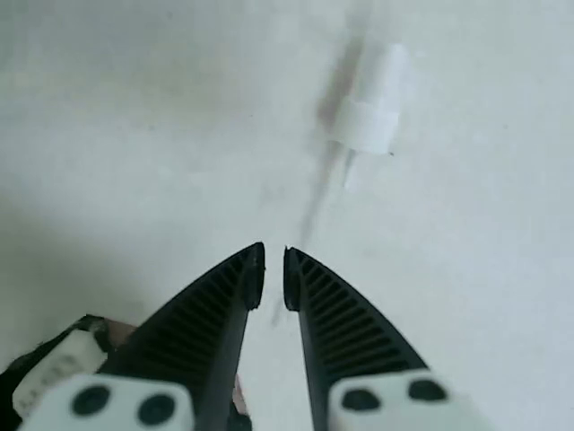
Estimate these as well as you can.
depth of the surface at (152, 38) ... 158 mm
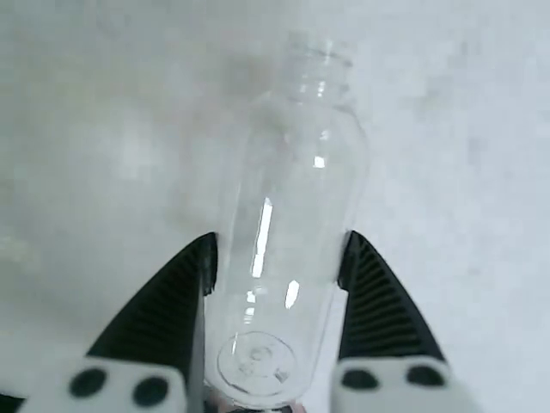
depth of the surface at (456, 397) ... 71 mm
